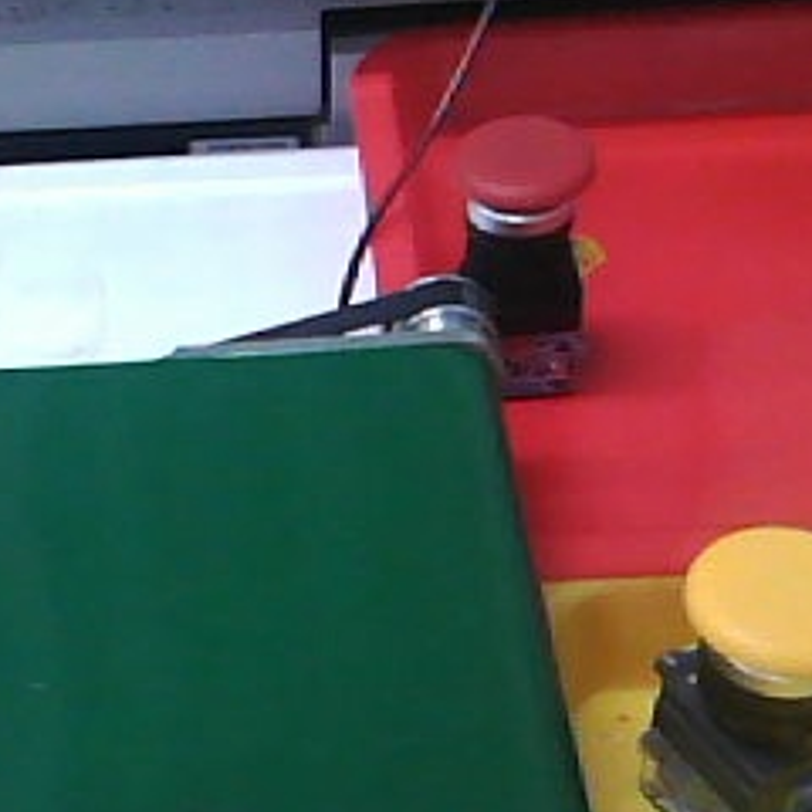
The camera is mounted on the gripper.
### In a horizontally flipped, selfie-style version of this photo, is the yellow button near (779, 597) on the left or right?
left

### Which of the yellow button near (779, 597) or the red button near (526, 167) survives longer if the picture is cropped downward from its top?
the yellow button

### Once the image is turned upside down by a half-turn rotation, is the red button near (526, 167) on the right or left of the yellow button near (779, 597)?
right

